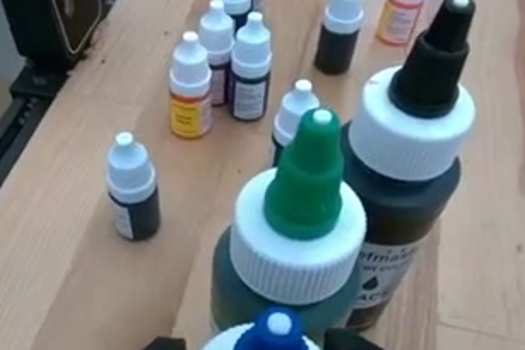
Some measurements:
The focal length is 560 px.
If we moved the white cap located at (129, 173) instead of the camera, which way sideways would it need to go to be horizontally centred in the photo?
right
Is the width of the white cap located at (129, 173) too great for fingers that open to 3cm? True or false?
false
